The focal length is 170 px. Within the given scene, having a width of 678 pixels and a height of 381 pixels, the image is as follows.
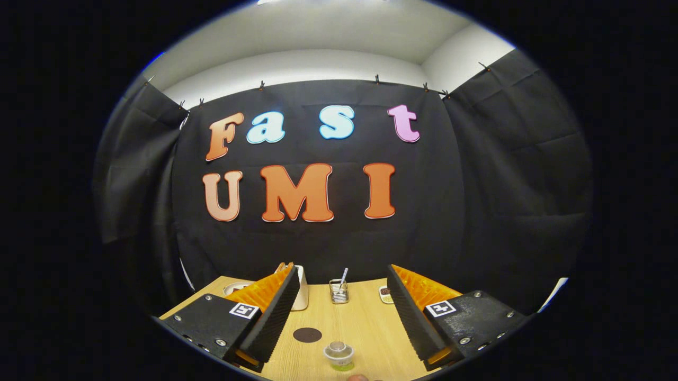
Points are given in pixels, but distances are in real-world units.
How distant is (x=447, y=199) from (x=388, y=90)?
2.698 ft

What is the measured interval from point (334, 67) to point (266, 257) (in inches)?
62.69

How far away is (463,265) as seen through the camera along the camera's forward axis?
0.77 meters

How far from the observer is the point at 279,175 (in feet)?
2.61

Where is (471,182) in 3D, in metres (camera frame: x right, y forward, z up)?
(0.728, 0.805, 0.096)

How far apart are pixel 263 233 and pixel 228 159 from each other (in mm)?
513

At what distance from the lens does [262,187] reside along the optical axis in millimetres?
799

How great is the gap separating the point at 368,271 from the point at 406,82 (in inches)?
62.62

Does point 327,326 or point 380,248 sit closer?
point 327,326

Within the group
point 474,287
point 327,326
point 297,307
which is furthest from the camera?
point 474,287

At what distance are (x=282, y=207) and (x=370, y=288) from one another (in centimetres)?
61.2

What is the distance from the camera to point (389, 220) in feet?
2.64

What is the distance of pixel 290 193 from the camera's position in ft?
2.61

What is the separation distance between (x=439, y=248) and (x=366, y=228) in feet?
1.44

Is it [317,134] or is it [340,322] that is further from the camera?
[317,134]

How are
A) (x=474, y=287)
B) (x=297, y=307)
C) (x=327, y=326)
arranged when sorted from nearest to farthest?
(x=327, y=326) < (x=297, y=307) < (x=474, y=287)

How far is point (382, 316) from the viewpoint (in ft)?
1.55

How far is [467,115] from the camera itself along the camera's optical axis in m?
0.77

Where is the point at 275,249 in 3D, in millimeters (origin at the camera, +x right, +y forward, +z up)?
(-351, 796, -303)

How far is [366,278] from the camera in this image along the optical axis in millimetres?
793

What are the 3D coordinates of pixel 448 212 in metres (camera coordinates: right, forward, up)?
(0.566, 0.819, -0.097)

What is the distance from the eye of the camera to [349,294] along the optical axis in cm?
65.3

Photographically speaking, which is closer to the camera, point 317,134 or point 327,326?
point 327,326
